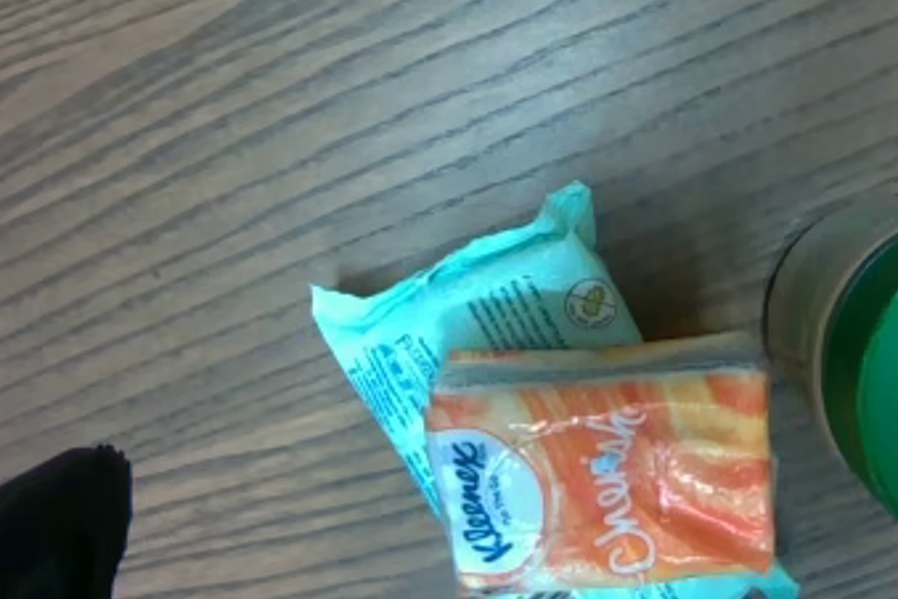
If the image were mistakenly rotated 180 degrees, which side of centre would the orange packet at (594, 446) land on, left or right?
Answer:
Left
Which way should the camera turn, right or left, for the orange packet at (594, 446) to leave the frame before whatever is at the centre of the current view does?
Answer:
Left
